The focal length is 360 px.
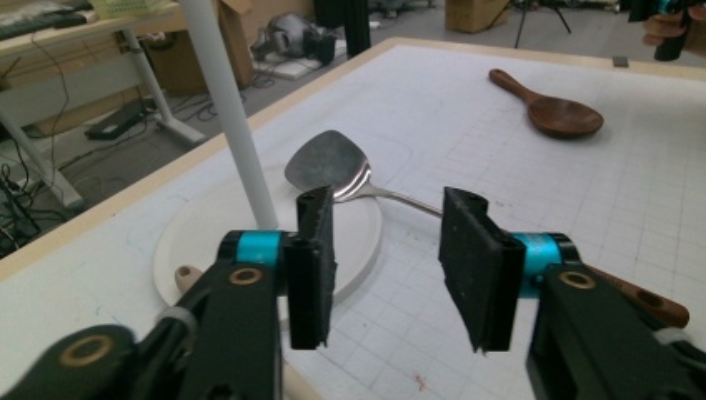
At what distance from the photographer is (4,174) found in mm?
1686

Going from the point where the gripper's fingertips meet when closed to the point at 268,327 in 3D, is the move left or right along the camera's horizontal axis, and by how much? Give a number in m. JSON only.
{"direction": "left", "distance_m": 0.022}

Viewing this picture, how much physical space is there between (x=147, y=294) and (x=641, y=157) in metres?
0.50

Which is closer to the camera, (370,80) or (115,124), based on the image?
(370,80)

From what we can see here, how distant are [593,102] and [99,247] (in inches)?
23.88

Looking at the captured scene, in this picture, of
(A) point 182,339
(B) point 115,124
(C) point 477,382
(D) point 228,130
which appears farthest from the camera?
(B) point 115,124

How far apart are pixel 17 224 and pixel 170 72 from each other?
130.0 cm

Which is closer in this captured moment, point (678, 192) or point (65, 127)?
point (678, 192)

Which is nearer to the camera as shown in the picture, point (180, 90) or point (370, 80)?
point (370, 80)

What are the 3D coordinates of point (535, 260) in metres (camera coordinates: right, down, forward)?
(0.040, 0.013, 0.078)

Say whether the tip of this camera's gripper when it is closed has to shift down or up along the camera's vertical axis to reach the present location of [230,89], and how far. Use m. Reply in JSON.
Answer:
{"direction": "up", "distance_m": 0.084}

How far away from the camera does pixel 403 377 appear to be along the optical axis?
22.8cm

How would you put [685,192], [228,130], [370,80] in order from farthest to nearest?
[370,80], [685,192], [228,130]

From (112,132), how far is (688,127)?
2.31 m

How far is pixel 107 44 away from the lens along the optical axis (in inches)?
71.18

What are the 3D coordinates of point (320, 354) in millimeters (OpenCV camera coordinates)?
(-22, 106, 246)

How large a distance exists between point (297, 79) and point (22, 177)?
60.00 inches

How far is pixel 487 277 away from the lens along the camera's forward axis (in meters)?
0.08

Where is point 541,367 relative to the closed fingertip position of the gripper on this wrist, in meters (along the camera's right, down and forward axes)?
(0.028, 0.026, -0.042)

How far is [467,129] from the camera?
453mm

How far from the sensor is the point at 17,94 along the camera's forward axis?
1.46m

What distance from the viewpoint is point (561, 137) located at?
1.367 ft

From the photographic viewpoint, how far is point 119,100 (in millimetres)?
2239

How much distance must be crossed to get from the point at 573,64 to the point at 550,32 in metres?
2.42

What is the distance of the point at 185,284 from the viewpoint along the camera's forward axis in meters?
0.27

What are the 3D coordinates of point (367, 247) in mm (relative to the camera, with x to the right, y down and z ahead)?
(12, 40, 303)

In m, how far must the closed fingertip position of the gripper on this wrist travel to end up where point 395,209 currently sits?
0.24
